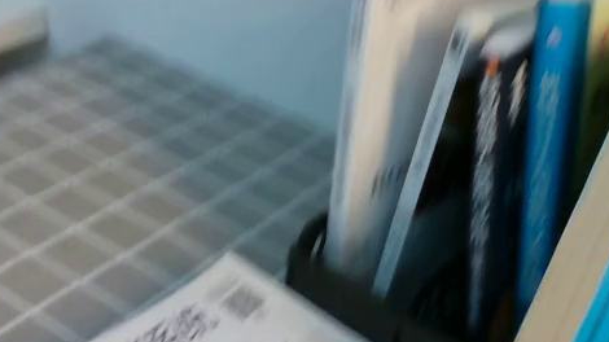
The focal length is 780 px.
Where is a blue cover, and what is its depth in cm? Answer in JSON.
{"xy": [561, 35], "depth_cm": 37.1}
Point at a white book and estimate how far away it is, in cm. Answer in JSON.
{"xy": [476, 25], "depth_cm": 39.8}
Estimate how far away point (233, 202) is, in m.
0.65
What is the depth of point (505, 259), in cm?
44.5
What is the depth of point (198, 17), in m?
0.78
